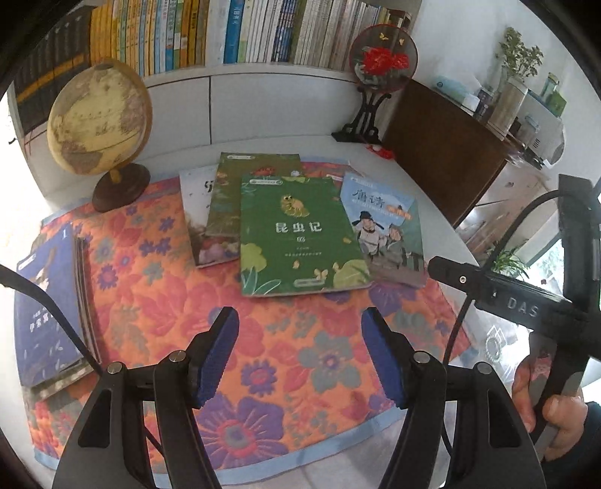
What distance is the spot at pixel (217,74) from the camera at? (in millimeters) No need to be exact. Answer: 340mm.
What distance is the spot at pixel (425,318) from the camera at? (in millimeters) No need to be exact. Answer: 290mm.
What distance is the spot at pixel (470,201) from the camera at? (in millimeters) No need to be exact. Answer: 424mm.
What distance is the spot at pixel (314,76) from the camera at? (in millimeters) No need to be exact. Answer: 416mm.
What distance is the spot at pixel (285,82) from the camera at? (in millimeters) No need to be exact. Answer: 411mm.
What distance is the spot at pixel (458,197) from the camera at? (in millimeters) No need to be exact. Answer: 450mm.
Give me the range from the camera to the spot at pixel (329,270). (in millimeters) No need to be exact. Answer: 296mm.
